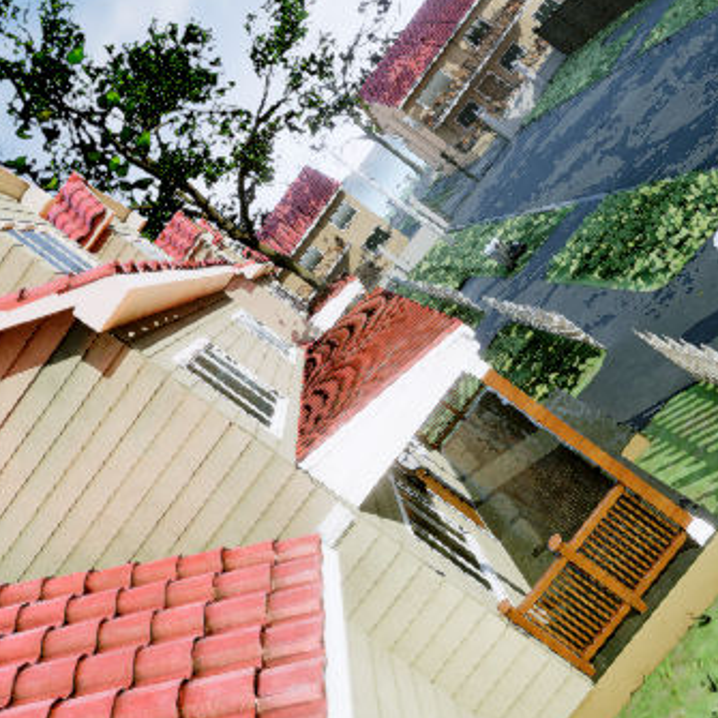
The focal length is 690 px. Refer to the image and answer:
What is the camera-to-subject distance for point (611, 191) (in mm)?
18061

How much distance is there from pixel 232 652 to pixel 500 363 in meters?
12.5

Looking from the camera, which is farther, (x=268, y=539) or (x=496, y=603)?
(x=496, y=603)

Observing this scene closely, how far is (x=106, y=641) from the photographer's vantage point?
17.2 feet

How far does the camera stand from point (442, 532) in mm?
8660

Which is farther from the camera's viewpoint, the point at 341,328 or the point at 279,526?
the point at 341,328

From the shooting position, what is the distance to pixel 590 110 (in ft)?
86.1

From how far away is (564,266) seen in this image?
56.2 ft

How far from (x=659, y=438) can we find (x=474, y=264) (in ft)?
55.0

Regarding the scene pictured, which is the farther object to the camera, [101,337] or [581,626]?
[581,626]

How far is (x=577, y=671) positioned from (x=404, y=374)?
131 inches

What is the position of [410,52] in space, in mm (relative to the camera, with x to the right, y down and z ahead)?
(3685, -23031, 49904)

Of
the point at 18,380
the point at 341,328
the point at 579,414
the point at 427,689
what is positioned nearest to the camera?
the point at 18,380

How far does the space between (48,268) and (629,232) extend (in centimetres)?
1183

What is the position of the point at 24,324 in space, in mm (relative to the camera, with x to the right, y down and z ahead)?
(-3168, -337, 6177)

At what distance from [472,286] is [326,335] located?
11.7 meters

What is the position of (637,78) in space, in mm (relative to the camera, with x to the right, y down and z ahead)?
(9162, -9455, 23108)

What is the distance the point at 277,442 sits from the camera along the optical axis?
692 centimetres

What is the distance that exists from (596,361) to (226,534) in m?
8.08

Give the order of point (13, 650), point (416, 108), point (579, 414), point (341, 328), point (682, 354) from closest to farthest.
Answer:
point (13, 650) → point (682, 354) → point (579, 414) → point (341, 328) → point (416, 108)

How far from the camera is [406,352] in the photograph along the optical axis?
703 centimetres

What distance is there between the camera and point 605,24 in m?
34.0

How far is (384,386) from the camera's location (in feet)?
21.5
